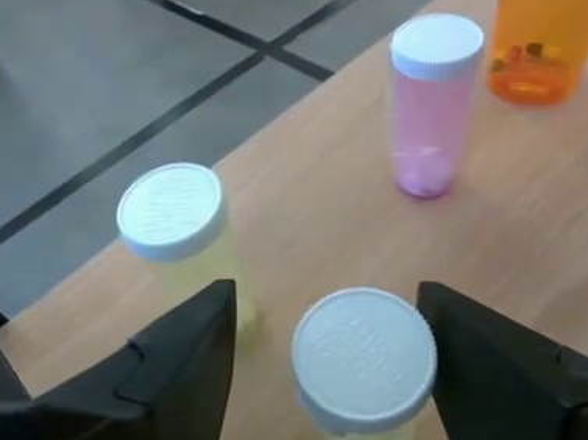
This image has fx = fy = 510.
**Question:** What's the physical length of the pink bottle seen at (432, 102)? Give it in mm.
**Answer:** 63 mm

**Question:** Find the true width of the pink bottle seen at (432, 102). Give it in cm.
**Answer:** 2.4 cm

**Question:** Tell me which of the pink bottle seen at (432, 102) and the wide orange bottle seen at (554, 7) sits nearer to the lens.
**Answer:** the pink bottle

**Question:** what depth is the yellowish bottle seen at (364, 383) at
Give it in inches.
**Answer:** 3.2 in

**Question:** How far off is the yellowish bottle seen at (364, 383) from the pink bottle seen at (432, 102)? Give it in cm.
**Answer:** 10.4 cm

